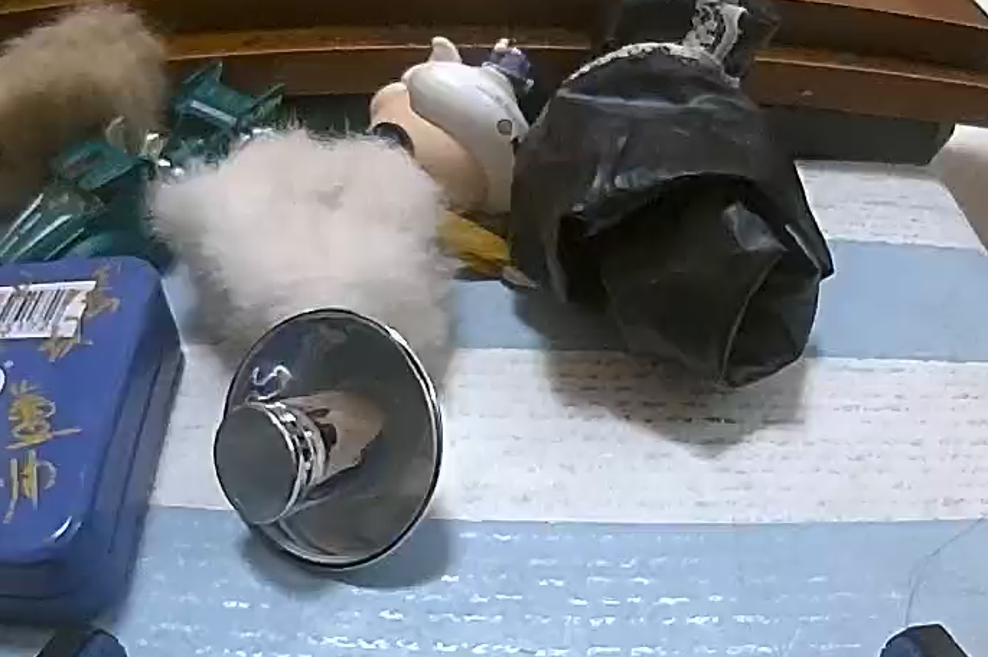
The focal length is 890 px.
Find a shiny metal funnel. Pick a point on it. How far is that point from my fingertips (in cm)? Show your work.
Where the fingertips would meet: at (511, 631), depth ≈ 12.9 cm
Shiny metal funnel: at (331, 443), depth ≈ 11.8 cm
Ahead = object depth − fingertip depth = 11.8 − 12.9 = -1.1 cm
Right of the fingertips ≈ -2.4 cm
Down from the fingertips ≈ -2.9 cm
Total distance = √(ahead² + right² + down²) = √((-1.1)² + (-2.4)² + (-2.9)²) = 3.9 cm
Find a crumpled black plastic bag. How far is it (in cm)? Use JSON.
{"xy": [678, 226], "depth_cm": 12.9}
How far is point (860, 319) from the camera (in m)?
0.166
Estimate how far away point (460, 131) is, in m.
0.163
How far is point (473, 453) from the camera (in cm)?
14.2
